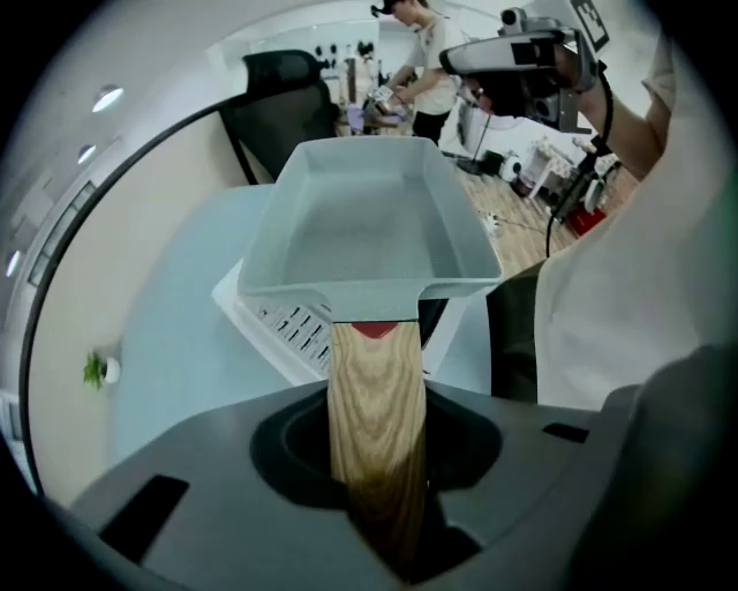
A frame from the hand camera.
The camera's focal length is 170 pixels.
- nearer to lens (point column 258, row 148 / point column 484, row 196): Point column 258, row 148.
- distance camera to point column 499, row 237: 1.38 metres.
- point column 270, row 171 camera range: 0.53 metres.
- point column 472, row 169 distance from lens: 1.96 metres.
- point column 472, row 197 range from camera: 1.66 metres.
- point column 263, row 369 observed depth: 0.21 metres.
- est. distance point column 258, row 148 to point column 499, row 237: 1.86 metres.
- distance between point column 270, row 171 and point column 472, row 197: 1.98 metres.
